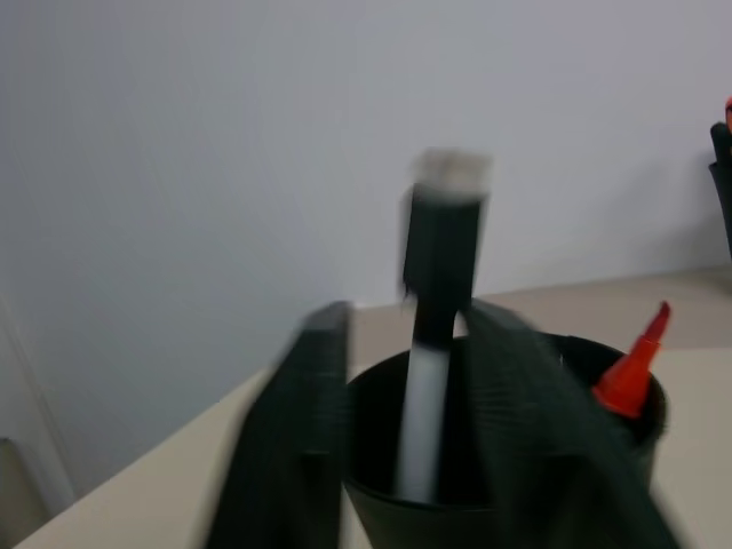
Q1. Report the depth value at the point at [55, 528]. I need it in meters. No need to be exact. Return JSON.
A1. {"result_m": 0.32}

Q2. What is the direct line distance between the point at [34, 421] and the point at [55, 528], in meters? No need to be exact. Return JSON.
A2. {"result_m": 0.84}

Q3. How far back from the lens is the point at [152, 293], in meters? No need to be exact. Return JSON.
A3. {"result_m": 0.81}

Q4. How far does the camera sit from the point at [62, 118], in meters? No need to be exact. Return JSON.
A4. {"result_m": 0.79}

Q5. Given 0.5 metres, is the point at [50, 198] nearer the camera than that? Return JSON.
A5. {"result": false}

Q6. For this image, determine the depth of the point at [428, 254]. I need it in meters. No need to be exact. Return JSON.
A6. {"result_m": 0.11}

Q7. From where this photo was taken, how far away is the point at [301, 342], in meters? No need to be exact. Return JSON.
A7. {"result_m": 0.08}

